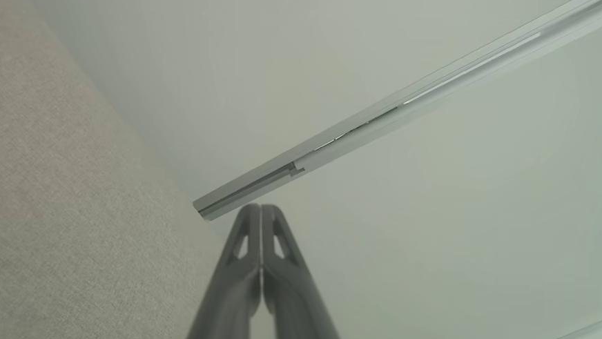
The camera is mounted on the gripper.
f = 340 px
Tell me the distance from the viewpoint to point <195, 190>. Round it.

~28 in

Please report the distance between the lens and point <154, 313>. Round it.

~10 in

Estimate depth: point <6, 306>. Round it.

~6 in

please estimate depth for point <351, 112>
Round it.

~28 in

point <352, 270> further than 25 in from cam
Yes or no?

yes

